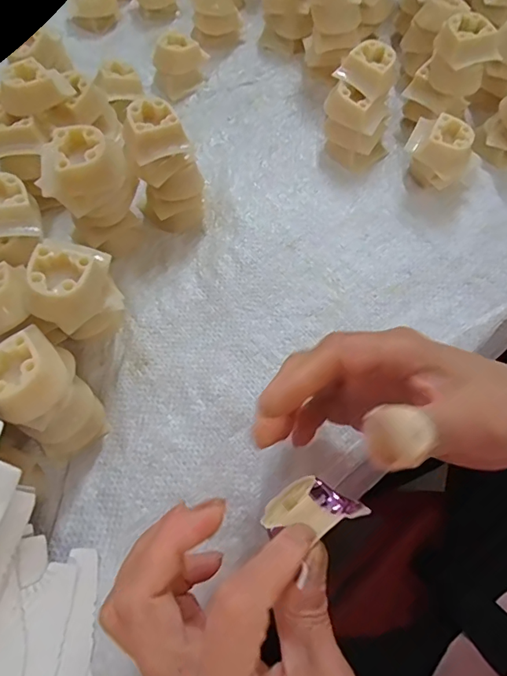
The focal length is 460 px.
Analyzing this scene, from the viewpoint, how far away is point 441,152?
0.325 m

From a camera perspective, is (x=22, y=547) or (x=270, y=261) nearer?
(x=22, y=547)

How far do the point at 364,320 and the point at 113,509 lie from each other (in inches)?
7.74

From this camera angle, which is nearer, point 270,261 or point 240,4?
point 270,261

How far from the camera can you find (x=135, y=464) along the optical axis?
0.890 ft

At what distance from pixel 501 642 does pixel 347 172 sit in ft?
1.150

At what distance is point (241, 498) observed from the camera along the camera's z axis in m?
0.263

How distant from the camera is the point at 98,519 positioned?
10.14 inches

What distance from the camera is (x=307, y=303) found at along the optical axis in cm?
32.2

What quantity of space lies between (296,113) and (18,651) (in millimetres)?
420

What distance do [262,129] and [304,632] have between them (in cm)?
36.6

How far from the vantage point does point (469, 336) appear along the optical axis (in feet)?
1.010

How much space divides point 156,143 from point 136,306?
107 millimetres

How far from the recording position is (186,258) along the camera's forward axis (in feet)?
1.104

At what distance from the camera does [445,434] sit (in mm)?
166

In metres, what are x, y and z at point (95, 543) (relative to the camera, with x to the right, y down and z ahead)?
(-0.086, 0.112, 0.251)

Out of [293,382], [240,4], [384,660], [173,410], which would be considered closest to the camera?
[293,382]

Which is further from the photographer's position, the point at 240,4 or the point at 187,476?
the point at 240,4

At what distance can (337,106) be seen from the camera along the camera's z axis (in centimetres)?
34.8

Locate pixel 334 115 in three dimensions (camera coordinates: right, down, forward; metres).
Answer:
(0.062, -0.171, 0.353)

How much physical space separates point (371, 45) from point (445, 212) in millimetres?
136

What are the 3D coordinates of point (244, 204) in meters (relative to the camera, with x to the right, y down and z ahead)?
(-0.007, -0.104, 0.357)

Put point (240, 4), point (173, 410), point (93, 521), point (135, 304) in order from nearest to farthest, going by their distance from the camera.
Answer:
point (93, 521) < point (173, 410) < point (135, 304) < point (240, 4)
